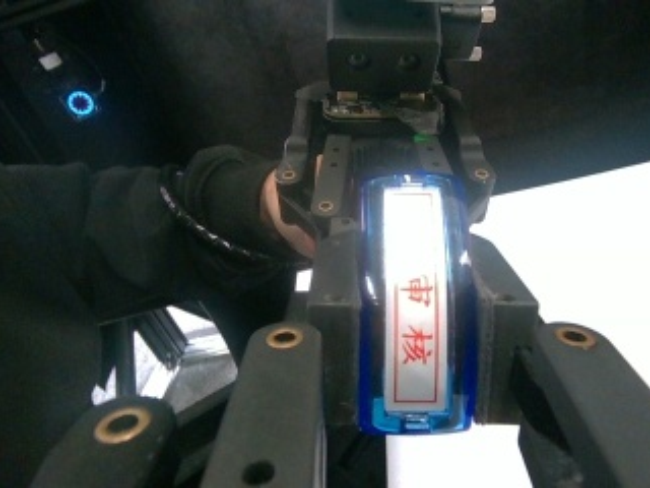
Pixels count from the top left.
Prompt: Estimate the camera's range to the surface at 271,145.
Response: 1286 millimetres.

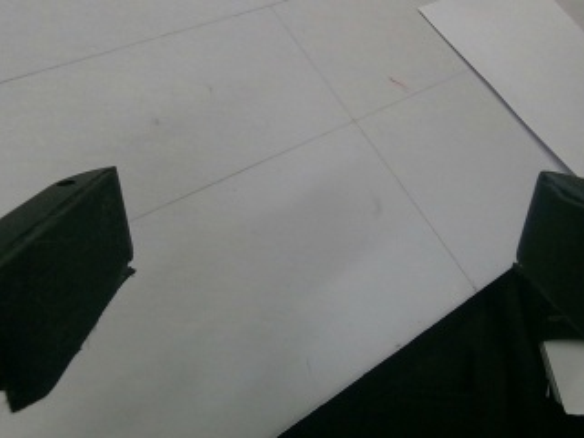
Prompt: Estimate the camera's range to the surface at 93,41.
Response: 207 millimetres.

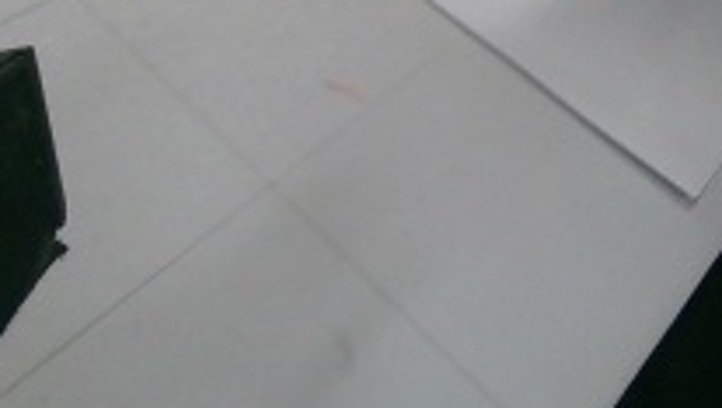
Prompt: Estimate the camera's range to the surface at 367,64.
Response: 243 millimetres.

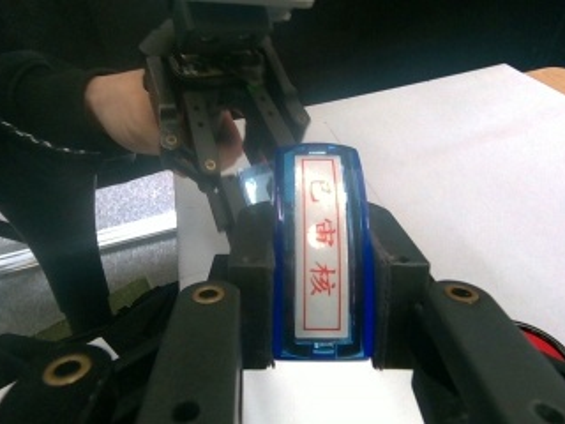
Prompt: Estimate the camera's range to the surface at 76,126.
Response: 271 millimetres.

